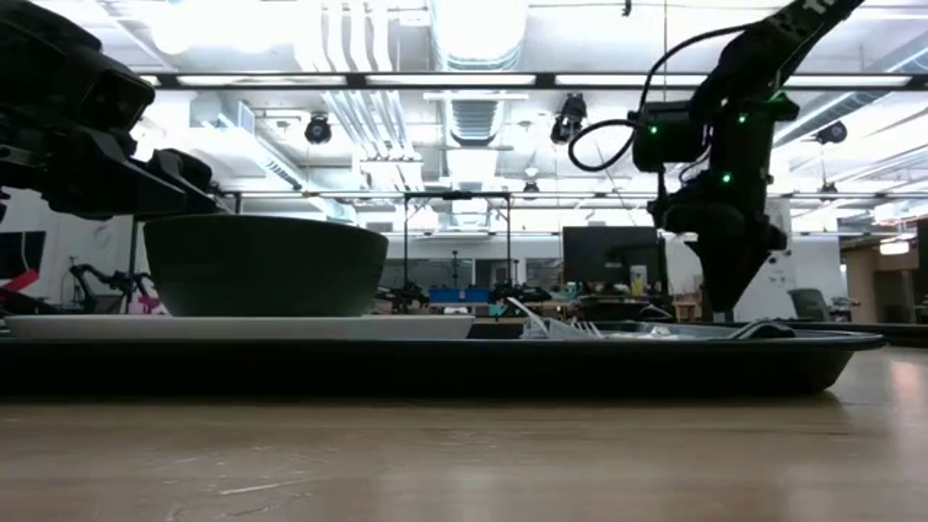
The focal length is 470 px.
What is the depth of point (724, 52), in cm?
48.0
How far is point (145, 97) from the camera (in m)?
0.370
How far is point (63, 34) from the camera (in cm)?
36.4
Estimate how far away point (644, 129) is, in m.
0.517
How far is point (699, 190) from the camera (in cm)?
49.5
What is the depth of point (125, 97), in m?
0.357
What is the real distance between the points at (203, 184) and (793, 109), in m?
0.565
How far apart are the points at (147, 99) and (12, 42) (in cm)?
9.4
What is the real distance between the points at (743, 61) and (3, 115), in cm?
58.7
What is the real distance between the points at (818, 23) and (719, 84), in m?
0.099
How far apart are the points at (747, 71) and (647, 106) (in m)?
0.102
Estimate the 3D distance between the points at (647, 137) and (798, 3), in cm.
17.9
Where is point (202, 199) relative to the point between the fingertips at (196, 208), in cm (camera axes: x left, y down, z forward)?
0.2, -0.8, 1.0
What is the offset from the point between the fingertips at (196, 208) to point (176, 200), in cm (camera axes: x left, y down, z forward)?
0.6, -0.3, -1.4
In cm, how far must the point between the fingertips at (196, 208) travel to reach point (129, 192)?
4.1
